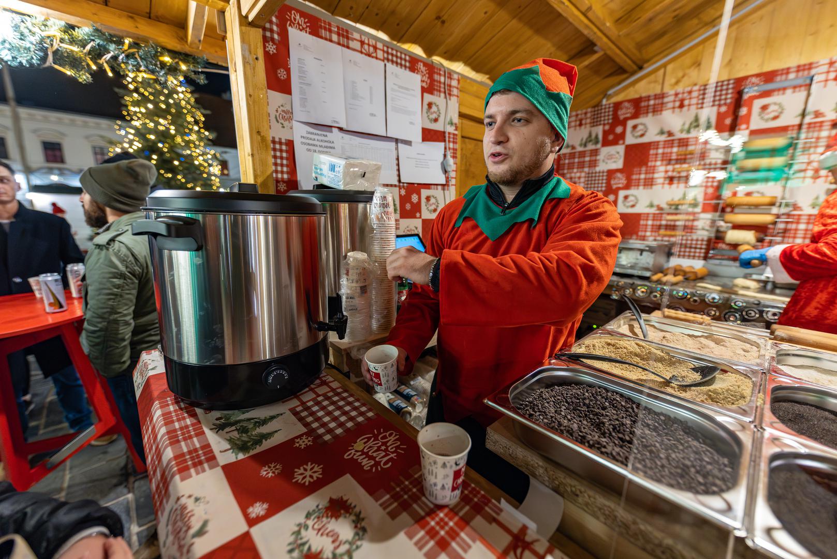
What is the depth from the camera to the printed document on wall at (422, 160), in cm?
208.4
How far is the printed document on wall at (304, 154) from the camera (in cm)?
154.9
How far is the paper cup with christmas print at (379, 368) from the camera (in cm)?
85.2
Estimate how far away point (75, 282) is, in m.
1.933
